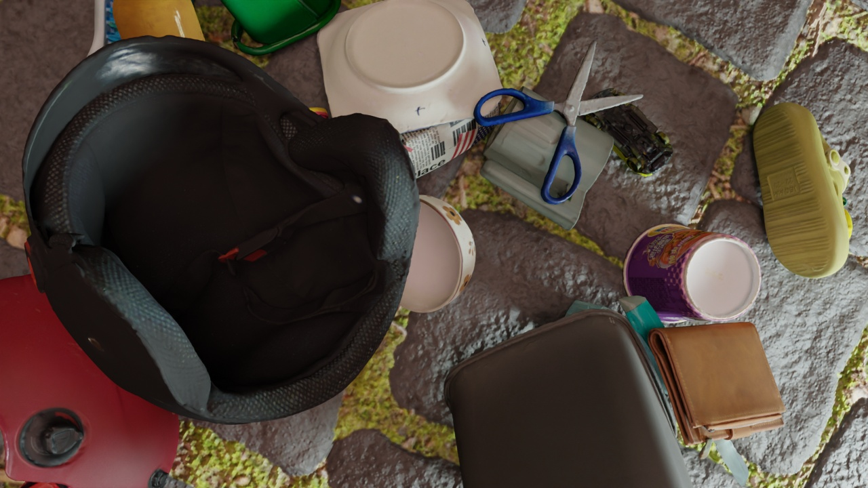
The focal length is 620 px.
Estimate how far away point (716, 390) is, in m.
0.561
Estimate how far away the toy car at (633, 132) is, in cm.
66.0
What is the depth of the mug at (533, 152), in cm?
60.9
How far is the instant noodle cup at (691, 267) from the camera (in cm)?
63.7
